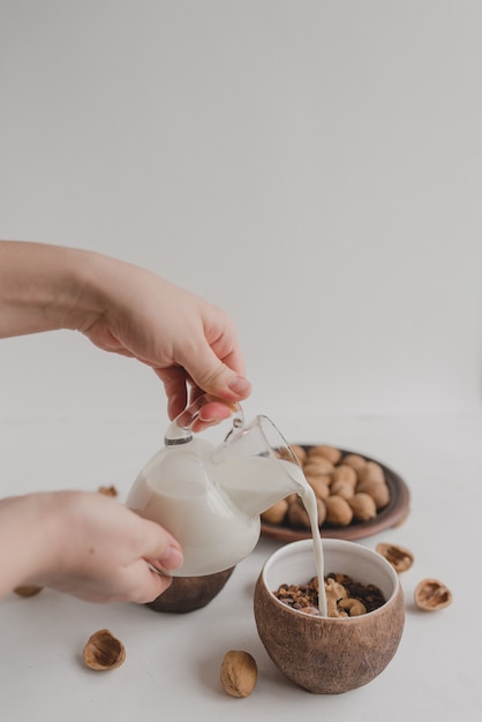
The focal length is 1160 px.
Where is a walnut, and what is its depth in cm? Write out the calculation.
Pixel: (239, 674)
Edges: (238, 651), (240, 696)
Size in pixels = √((240 − 238)² + (696 − 651)²) = 45 px
True size ≈ 3.9 cm
Distance from the camera = focal length × true size / size in pixels = 1160 × 3.9 / 45 = 100.5 cm
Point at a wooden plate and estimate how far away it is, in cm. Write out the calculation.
Pixel: (355, 527)
Edges: (264, 535), (408, 495)
Size in pixels = √((408 − 264)² + (535 − 495)²) = 149 px
True size ≈ 15.7 cm
Distance from the camera = focal length × true size / size in pixels = 1160 × 15.7 / 149 = 122.2 cm
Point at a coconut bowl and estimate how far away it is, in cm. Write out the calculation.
Pixel: (329, 636)
Edges: (287, 544), (363, 684)
Size in pixels = √((363 − 287)² + (684 − 544)²) = 159 px
True size ≈ 13.2 cm
Distance from the camera = focal length × true size / size in pixels = 1160 × 13.2 / 159 = 96.3 cm
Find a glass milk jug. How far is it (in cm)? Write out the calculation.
Pixel: (215, 487)
Edges: (171, 533), (277, 429)
Size in pixels = √((277 − 171)² + (533 − 429)²) = 148 px
True size ≈ 12.2 cm
Distance from the camera = focal length × true size / size in pixels = 1160 × 12.2 / 148 = 95.6 cm
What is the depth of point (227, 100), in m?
1.575
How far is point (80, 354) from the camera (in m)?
1.716
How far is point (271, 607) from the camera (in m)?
0.974
